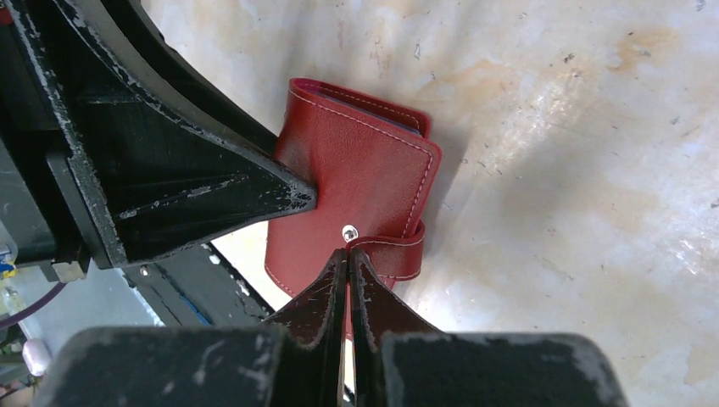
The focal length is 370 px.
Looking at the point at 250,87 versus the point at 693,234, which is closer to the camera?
the point at 693,234

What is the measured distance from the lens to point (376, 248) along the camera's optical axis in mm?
151

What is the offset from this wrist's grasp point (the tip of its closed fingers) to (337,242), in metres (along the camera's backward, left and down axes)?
(-0.019, 0.006, -0.004)

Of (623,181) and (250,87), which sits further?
(250,87)

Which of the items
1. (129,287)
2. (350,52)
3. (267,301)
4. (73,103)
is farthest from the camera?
(129,287)

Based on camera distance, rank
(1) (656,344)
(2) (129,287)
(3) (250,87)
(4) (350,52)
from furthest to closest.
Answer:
(2) (129,287) > (3) (250,87) > (4) (350,52) > (1) (656,344)

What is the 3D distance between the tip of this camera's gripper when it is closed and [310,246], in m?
0.035

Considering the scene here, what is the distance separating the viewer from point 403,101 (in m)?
0.154

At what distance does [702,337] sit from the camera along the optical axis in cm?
11.5

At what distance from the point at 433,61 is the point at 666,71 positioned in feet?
0.239

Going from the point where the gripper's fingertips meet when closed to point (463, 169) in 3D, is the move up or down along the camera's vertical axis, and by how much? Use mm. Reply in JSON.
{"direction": "up", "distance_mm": 35}

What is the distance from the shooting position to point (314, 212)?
0.560 feet

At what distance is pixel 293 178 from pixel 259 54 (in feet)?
0.272

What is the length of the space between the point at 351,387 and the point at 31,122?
11.2cm

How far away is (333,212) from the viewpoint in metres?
0.164

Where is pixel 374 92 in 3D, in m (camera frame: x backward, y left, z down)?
(-0.160, -0.006, -0.049)

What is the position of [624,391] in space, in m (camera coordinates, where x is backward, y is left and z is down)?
(-0.131, -0.096, 0.067)

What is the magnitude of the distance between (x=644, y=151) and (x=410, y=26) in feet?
0.303

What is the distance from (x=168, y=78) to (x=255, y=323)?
174mm

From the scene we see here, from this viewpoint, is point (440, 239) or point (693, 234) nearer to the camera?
point (693, 234)

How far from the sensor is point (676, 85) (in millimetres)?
104

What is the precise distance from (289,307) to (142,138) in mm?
75

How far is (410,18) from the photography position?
143 millimetres

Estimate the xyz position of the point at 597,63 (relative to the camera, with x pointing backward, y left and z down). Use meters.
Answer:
(-0.113, -0.074, -0.045)

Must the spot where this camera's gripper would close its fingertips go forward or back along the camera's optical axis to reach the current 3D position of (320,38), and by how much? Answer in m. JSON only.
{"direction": "forward", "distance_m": 0.020}

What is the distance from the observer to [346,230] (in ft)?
0.531

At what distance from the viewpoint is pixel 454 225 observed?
0.503 ft
